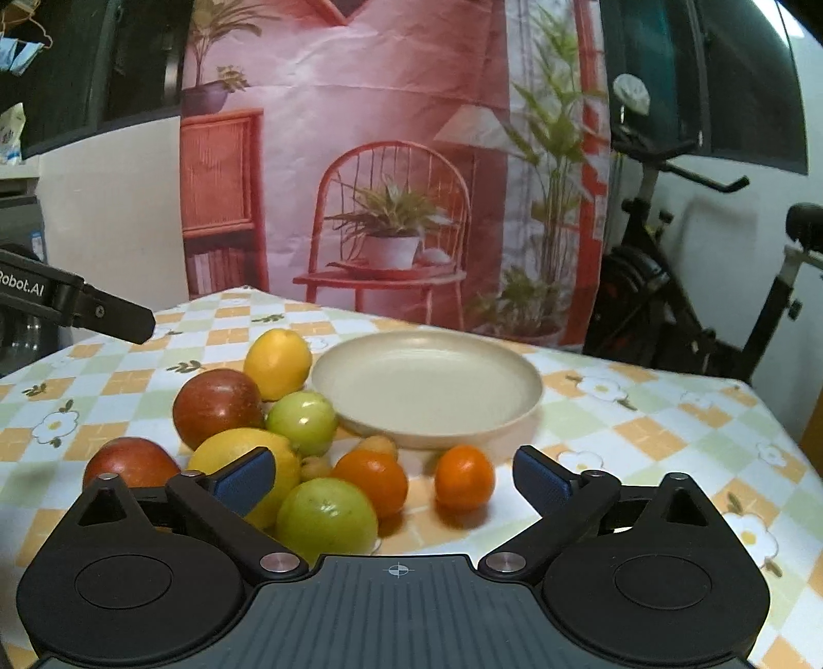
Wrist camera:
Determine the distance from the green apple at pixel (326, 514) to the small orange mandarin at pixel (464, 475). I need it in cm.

8.0 centimetres

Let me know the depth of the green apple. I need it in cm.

15.4 centimetres

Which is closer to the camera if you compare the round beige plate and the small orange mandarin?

The small orange mandarin

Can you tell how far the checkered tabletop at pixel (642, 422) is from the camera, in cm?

28.9 centimetres

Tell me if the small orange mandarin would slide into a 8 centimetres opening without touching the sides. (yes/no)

Yes

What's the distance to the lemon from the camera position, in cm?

29.9 centimetres

